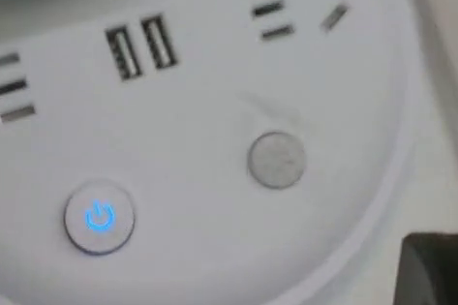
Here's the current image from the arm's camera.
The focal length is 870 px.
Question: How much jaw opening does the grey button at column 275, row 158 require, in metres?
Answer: 0.014 m.

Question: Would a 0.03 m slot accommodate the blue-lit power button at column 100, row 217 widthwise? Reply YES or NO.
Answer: YES.

